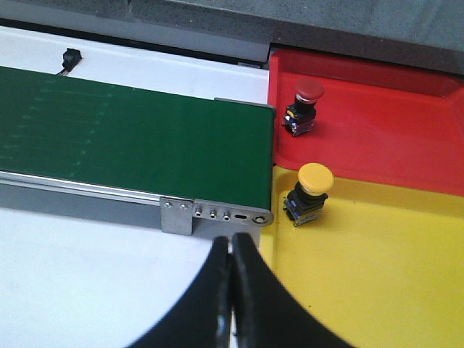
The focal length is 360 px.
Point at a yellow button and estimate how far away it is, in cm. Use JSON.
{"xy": [315, 175], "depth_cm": 37.5}
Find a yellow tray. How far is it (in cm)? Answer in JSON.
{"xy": [374, 267], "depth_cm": 39.8}
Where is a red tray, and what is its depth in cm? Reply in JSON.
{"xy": [388, 127], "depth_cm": 54.6}
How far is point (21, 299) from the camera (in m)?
0.341
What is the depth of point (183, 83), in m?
0.563
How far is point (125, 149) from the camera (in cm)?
37.9
